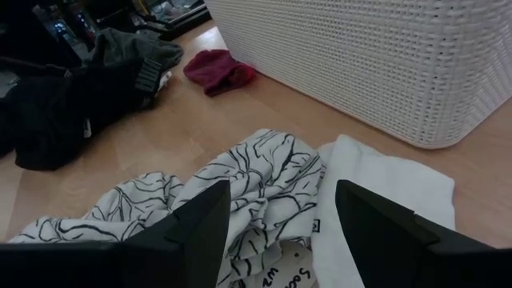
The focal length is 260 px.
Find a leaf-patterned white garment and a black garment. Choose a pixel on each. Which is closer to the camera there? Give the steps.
Leaf-patterned white garment: pixel (270, 167), depth ≈ 17.1 cm
Black garment: pixel (52, 103), depth ≈ 33.3 cm
Depths: 17.1 < 33.3
Closer to the camera: leaf-patterned white garment
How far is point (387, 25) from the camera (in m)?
0.15
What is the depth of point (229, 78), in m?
0.35
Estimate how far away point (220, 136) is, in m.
0.29
